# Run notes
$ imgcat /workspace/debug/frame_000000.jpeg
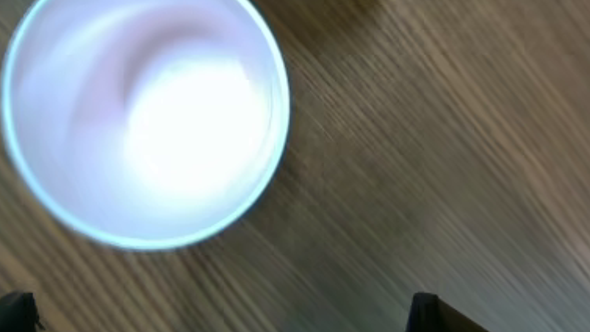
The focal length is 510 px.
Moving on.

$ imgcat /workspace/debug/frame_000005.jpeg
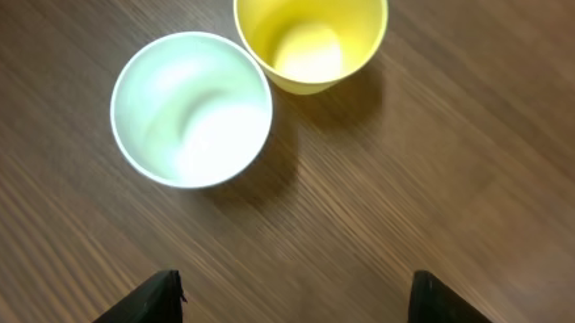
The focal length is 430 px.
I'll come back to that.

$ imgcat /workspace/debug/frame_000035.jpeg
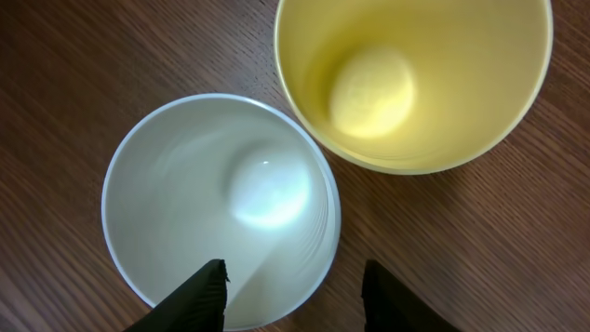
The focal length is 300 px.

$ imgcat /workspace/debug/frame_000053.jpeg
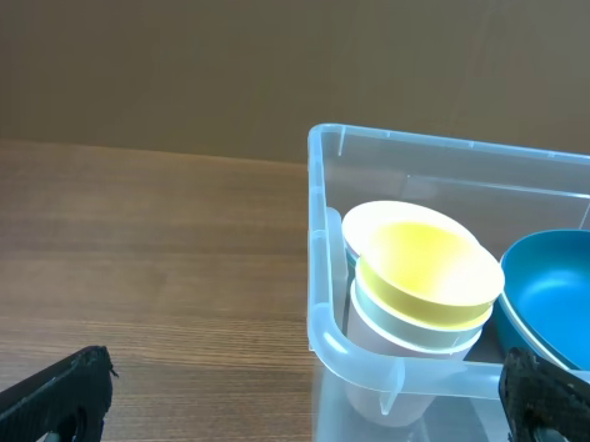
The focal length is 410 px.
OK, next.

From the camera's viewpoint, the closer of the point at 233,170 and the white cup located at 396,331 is the white cup located at 396,331.
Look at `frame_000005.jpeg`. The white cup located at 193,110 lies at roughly 28.9 cm from the camera.
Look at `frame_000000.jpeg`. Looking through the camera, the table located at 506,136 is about 22.7 cm away.
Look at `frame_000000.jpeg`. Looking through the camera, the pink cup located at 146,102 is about 20.9 cm away.
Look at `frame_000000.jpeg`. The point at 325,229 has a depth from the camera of 23.0 cm.
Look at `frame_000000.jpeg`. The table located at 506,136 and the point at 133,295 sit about 17.8 cm from each other.
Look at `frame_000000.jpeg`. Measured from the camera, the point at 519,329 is 24.8 cm away.
